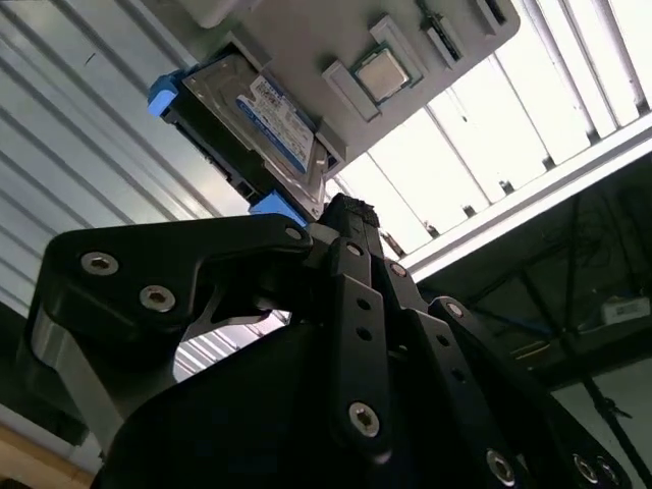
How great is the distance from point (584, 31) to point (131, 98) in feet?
1.216

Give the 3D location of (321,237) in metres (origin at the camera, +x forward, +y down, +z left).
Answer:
(0.130, -0.002, 0.001)

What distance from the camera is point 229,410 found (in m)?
0.063

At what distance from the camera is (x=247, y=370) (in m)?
0.072

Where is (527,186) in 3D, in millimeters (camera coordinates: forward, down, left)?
(375, -52, -189)

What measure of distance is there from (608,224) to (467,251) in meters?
1.167

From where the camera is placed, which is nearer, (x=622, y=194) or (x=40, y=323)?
(x=40, y=323)

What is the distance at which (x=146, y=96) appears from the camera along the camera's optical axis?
34.7 centimetres

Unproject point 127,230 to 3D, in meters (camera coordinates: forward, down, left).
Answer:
(0.083, -0.002, 0.041)

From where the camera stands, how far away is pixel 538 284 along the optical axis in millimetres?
1416

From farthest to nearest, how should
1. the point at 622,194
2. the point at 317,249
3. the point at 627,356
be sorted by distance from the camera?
the point at 627,356 > the point at 622,194 > the point at 317,249

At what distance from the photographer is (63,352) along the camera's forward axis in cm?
7.2

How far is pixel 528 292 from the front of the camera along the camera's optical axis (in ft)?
4.634

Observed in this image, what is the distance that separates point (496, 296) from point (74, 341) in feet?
5.089

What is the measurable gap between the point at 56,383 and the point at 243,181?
0.150 metres

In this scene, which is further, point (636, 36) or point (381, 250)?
point (636, 36)

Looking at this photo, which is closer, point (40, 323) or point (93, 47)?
point (40, 323)

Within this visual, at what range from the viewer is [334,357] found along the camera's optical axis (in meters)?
0.073

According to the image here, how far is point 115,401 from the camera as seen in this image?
2.49 inches

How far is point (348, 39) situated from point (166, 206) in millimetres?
235

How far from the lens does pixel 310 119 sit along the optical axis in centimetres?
33.8

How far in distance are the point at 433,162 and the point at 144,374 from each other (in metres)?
0.340

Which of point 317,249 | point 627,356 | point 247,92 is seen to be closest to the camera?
point 317,249
